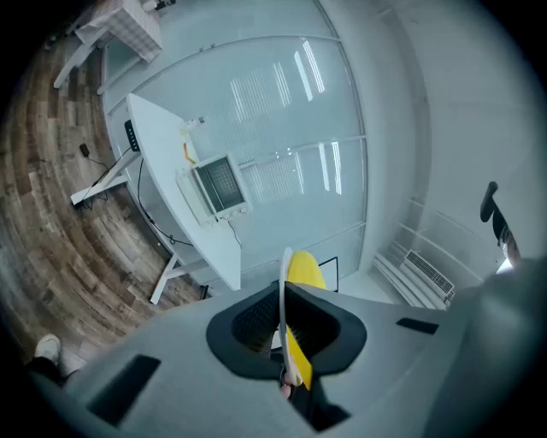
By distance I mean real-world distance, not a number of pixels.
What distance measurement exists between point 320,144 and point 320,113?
28.1cm

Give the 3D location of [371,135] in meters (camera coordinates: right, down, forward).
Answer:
(1.021, -0.905, 1.068)

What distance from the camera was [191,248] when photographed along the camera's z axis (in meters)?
1.24

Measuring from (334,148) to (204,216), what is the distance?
122.9 cm

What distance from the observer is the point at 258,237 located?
4.342ft

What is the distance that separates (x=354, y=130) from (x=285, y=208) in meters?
1.07

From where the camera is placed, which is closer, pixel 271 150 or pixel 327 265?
pixel 271 150

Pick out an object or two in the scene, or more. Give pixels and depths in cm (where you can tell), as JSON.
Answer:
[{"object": "food", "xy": [305, 273]}, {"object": "microwave", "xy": [220, 187], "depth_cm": 83.9}, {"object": "plate", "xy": [282, 295], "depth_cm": 9.6}]

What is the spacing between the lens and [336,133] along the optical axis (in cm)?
101.7

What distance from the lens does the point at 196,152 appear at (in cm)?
86.2

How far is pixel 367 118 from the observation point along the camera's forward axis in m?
0.98

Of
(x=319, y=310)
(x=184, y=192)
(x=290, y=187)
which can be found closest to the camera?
(x=319, y=310)

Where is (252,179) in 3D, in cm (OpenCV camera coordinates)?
(-20.9, -34.2, 106.7)

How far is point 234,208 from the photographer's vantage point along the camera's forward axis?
852 millimetres

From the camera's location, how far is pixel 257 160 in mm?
1001

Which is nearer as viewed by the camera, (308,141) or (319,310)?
(319,310)

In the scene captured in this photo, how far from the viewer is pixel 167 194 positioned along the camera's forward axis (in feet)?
1.45

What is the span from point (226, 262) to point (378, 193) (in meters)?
1.86
